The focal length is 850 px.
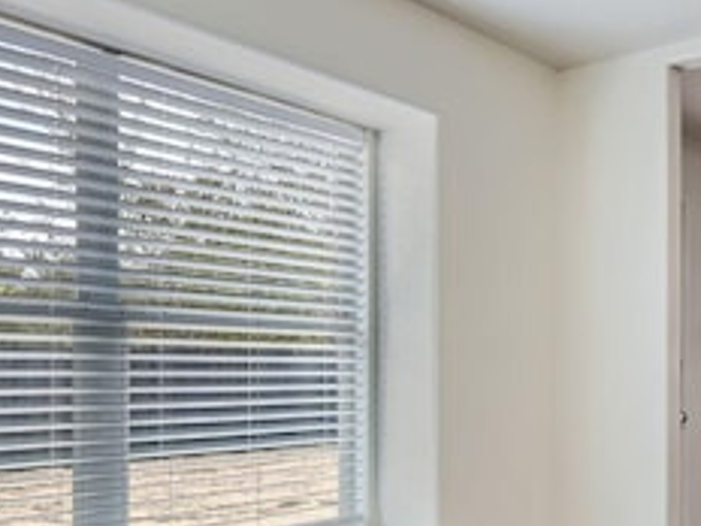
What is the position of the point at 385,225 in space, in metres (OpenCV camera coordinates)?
(0.14, -0.13, 3.12)

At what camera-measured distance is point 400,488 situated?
117 inches

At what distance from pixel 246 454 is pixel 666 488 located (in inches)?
59.0

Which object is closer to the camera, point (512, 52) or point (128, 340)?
point (128, 340)

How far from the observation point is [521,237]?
325 cm

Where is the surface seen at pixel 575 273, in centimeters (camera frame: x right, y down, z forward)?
(90, 4, 329)

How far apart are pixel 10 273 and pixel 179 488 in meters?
0.73

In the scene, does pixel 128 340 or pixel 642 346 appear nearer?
pixel 128 340

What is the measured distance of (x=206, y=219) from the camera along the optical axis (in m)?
2.69

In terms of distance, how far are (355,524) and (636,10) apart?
6.64 feet

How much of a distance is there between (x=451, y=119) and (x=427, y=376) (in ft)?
2.97

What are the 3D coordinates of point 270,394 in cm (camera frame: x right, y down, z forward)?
(-24, 43, 281)

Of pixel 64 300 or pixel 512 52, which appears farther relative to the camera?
pixel 512 52

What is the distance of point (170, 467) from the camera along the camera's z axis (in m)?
2.55

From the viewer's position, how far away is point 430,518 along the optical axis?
2868 millimetres

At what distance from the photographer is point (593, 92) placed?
3355mm

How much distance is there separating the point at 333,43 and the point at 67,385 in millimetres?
1237

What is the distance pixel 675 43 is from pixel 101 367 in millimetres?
2247

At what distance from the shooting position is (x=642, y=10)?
9.36 feet

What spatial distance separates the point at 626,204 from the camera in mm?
3160

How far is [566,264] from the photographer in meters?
3.33
